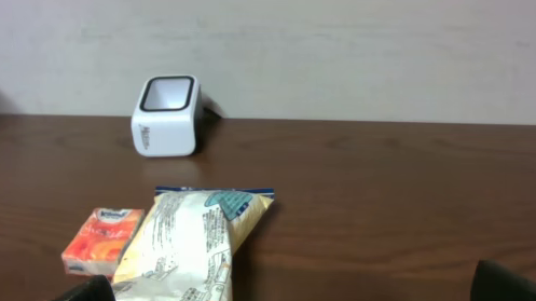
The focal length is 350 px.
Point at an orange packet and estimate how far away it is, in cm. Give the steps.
Location: (105, 235)
Endpoints: (82, 274), (116, 209)
Span in pixels = √((116 - 82)² + (274 - 209)²) = 73 px
Physical span ≈ 7.0 cm
Distance = focal length × physical span / span in pixels = 350 × 7.0 / 73 = 33.6 cm
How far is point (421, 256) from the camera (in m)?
0.33
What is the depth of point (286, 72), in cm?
56.0
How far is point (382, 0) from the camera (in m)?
0.49
